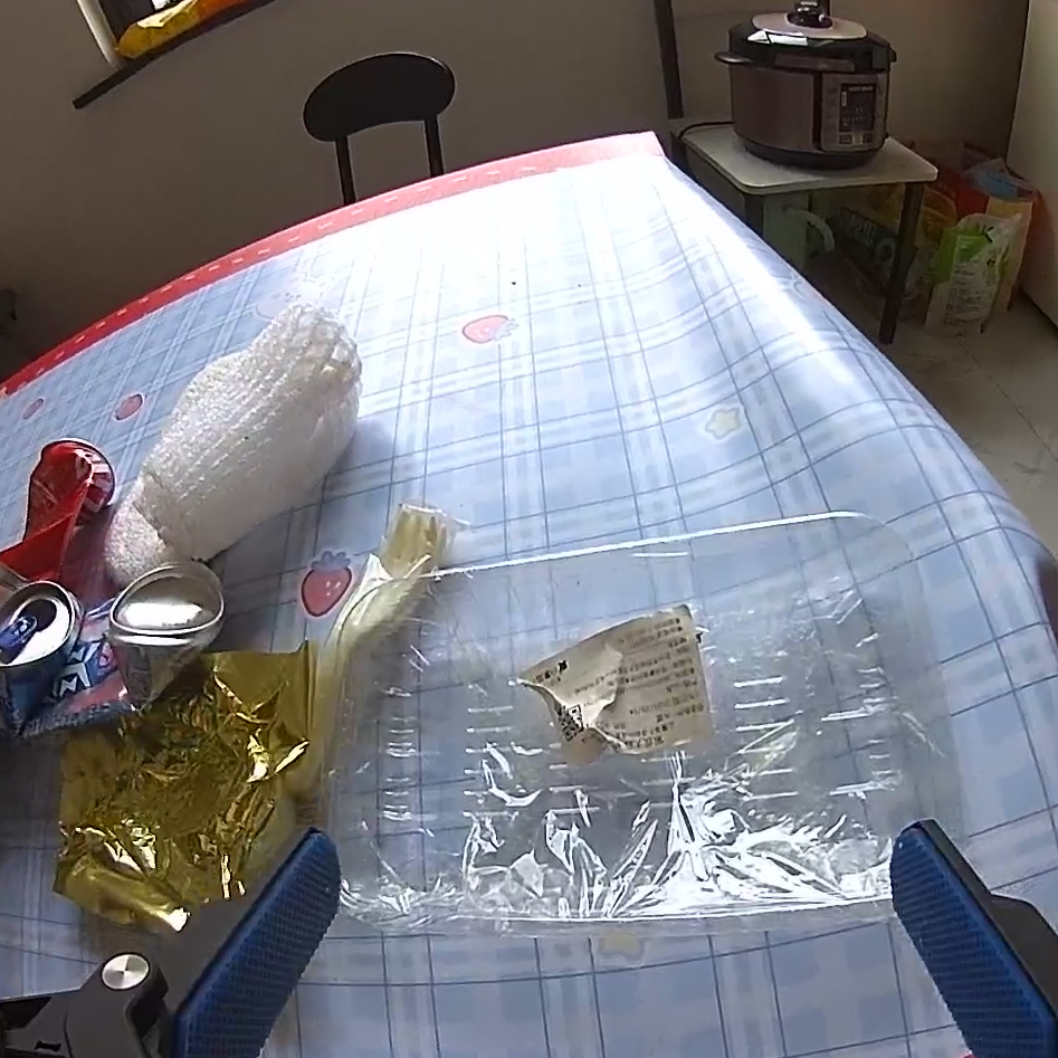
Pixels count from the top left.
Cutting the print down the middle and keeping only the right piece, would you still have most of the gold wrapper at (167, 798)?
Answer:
No.
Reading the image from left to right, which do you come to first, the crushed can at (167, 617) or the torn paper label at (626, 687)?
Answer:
The crushed can.
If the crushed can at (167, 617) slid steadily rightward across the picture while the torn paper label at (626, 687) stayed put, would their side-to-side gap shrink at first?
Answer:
Yes.
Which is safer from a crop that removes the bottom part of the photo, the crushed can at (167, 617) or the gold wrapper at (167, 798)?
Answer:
The crushed can.
